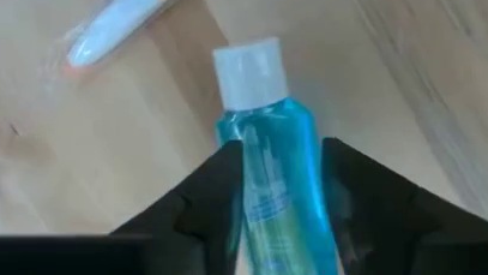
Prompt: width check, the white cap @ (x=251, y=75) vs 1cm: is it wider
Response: yes

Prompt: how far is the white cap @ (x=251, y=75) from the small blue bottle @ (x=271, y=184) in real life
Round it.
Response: approx. 3cm

